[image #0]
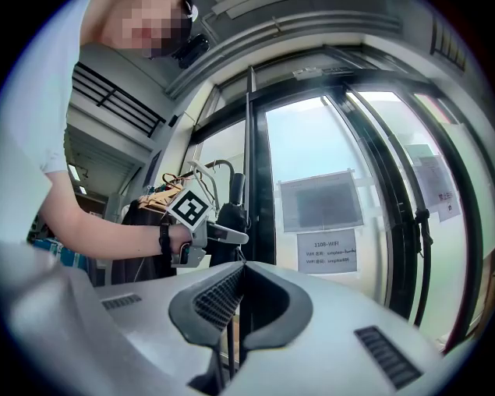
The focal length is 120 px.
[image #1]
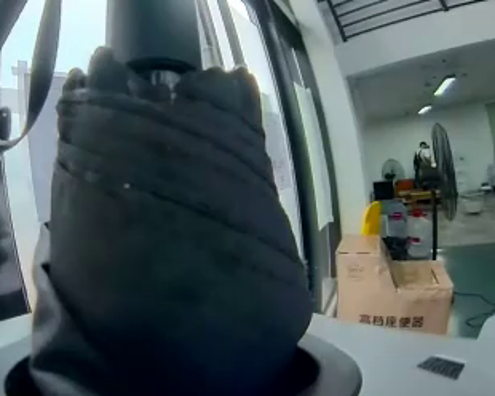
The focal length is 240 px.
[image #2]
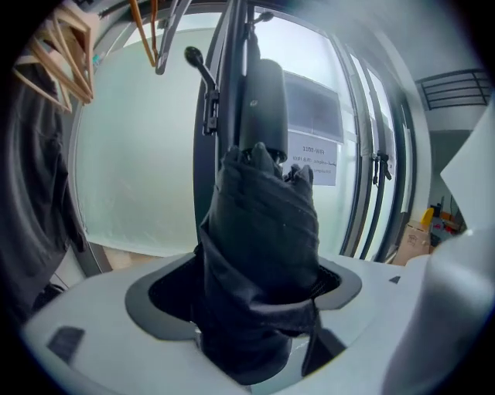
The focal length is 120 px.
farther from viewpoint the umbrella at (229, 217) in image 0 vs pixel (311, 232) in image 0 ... pixel (311, 232) in image 0
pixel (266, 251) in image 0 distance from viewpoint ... 0.607 m
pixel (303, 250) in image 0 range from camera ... 0.528 m
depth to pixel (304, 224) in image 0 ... 0.569 m
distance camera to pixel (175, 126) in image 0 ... 1.264 m
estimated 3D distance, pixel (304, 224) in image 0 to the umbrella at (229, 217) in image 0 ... 0.452 m
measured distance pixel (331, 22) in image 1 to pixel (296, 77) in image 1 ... 1.903 m
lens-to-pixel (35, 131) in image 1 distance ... 0.300 m
